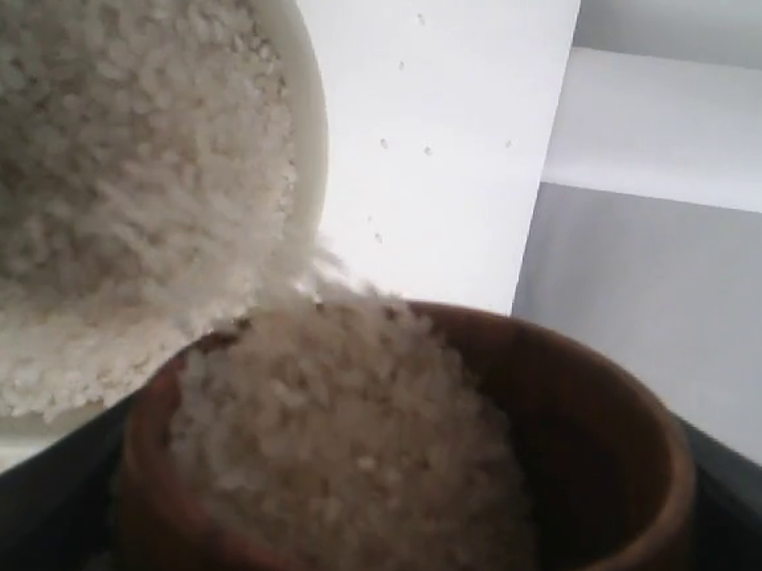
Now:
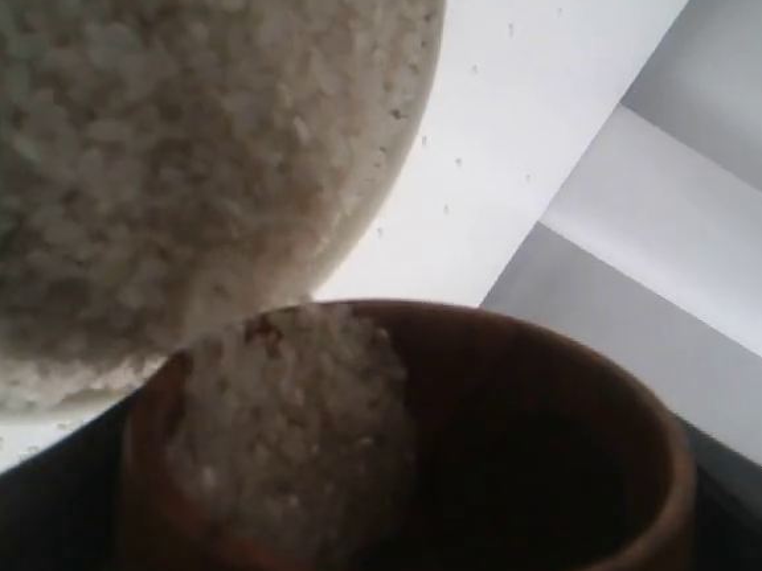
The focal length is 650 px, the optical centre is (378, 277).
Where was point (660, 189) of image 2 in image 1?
[643, 105]
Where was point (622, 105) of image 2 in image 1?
[576, 46]
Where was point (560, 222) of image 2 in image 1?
[566, 175]
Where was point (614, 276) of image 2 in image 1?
[643, 205]
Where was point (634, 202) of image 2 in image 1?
[623, 127]
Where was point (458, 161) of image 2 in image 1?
[428, 150]
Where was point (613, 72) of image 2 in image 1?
[551, 20]
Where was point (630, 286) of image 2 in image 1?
[661, 208]
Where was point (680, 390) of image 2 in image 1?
[750, 286]
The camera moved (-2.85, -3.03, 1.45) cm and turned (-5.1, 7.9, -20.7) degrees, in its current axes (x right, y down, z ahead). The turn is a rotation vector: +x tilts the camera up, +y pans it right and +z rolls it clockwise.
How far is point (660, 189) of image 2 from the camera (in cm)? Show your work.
Same point in image 1: (643, 105)
Lens distortion: small
Without the rotation = (643, 105) rotated by (5.1, -7.9, 20.7) degrees = (601, 140)
Shift in x = 601 − 660 = -59 px
Pixels from centre = 601 − 378 = 223 px
Depth = (focal length × move right − pixels from centre × move ahead) ÷ shift = (650 × (-2.85) − 223 × 1.45) ÷ (-59) = (-1852.5 − 323.35) ÷ (-59) = -2175.85 ÷ (-59) = 36.9 cm
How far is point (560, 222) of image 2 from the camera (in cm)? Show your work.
Same point in image 1: (566, 175)
Lens distortion: small
Without the rotation = (566, 175) rotated by (5.1, -7.9, 20.7) degrees = (509, 177)
Shift in x = 509 − 560 = -51 px
Pixels from centre = 509 − 378 = 131 px
Depth = (focal length × move right − pixels from centre × move ahead) ÷ shift = (650 × (-2.85) − 131 × 1.45) ÷ (-51) = (-1852.5 − 189.95) ÷ (-51) = -2042.45 ÷ (-51) = 40.0 cm
